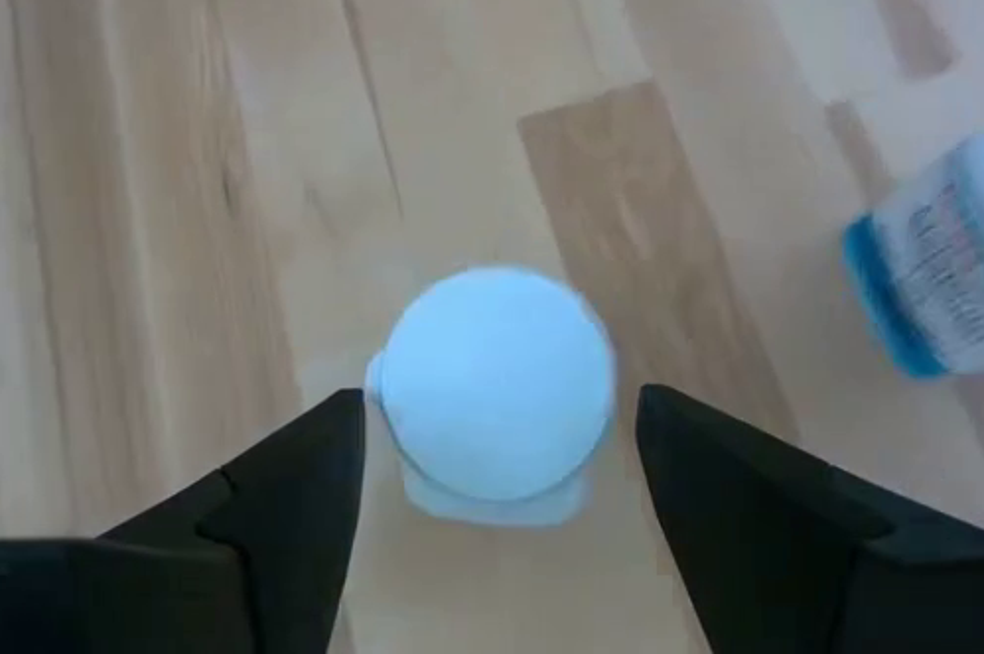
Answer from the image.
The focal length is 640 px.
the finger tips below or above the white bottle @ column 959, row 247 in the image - below
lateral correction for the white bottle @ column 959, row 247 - right
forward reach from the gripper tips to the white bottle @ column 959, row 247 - 0.04 m
